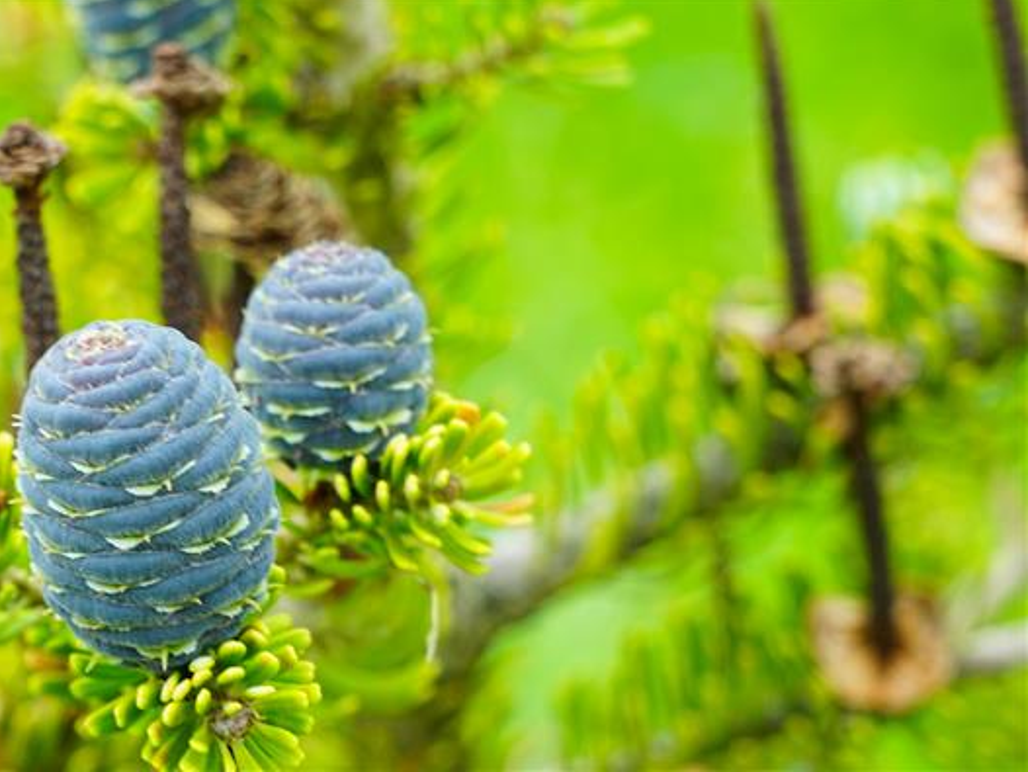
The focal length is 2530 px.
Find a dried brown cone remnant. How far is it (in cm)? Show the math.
Location: (180, 106)
Edges: (180, 47), (180, 329)
Apparent size = 329 - 47 = 282 px
Actual size ~ 4.7 cm
Distance = focal length * actual size / apparent size = 2530 * 4.7 / 282 = 42.2 cm
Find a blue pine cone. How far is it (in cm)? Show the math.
Location: (143, 493)
Edges: (104, 321), (182, 661)
Apparent size = sqrt((182 - 104)**2 + (661 - 321)**2) = 349 px
Actual size ~ 5.2 cm
Distance = focal length * actual size / apparent size = 2530 * 5.2 / 349 = 37.7 cm
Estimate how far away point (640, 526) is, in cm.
54.0
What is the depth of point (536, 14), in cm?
52.5
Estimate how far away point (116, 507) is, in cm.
37.3
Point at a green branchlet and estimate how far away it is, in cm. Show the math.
Location: (409, 501)
Edges: (290, 556), (528, 446)
Apparent size = sqrt((528 - 290)**2 + (556 - 446)**2) = 262 px
Actual size ~ 4.4 cm
Distance = focal length * actual size / apparent size = 2530 * 4.4 / 262 = 42.5 cm
